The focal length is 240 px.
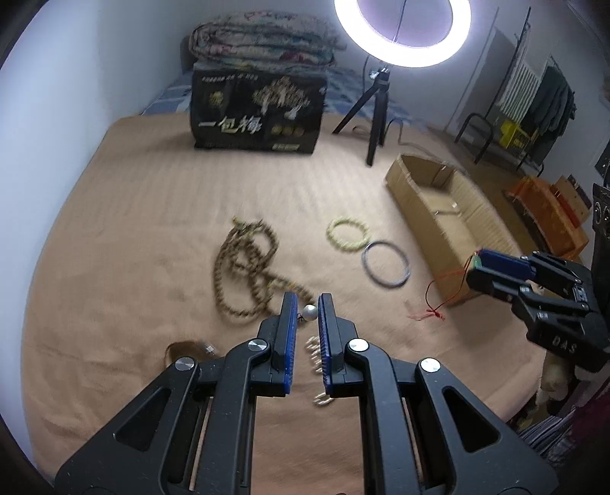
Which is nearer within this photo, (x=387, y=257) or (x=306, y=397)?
(x=306, y=397)

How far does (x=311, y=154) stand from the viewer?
1.396ft

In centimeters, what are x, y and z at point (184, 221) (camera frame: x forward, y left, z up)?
(28.1, 16.0, 2.6)

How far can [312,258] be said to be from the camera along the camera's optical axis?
0.283 meters

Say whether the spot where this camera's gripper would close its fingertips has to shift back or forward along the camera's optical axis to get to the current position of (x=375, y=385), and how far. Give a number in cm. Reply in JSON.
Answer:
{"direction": "back", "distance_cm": 7.1}

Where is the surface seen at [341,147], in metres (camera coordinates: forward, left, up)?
(0.468, -0.076, 0.197)

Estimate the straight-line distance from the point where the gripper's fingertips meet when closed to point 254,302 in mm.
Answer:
123

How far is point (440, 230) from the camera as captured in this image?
268 mm

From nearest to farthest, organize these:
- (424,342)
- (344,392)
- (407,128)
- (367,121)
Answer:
(344,392) < (424,342) < (367,121) < (407,128)

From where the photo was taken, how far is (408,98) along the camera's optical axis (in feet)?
5.100

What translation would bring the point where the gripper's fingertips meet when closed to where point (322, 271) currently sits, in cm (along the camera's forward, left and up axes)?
(14.4, -1.9, -0.1)

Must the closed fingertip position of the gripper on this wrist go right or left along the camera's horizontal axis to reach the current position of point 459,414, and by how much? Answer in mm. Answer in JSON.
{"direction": "right", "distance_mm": 48}

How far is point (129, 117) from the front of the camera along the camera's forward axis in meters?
0.404

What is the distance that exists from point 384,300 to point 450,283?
0.095 m

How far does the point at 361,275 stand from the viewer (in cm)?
28.0

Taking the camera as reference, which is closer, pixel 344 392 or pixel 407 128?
pixel 344 392

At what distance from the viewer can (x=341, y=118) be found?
1.878 ft

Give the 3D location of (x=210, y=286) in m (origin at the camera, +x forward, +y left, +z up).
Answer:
(0.237, 0.103, -0.050)

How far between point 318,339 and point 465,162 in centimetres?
190.2

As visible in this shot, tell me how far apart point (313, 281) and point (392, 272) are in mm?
109

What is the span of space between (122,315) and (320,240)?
0.259 m

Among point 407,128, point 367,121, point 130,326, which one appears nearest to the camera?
point 130,326

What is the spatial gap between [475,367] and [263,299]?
0.969 ft

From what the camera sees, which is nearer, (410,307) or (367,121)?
(410,307)

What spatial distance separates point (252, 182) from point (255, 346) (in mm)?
306

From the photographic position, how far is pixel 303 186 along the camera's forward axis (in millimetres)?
362

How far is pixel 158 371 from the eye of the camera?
0.556 ft
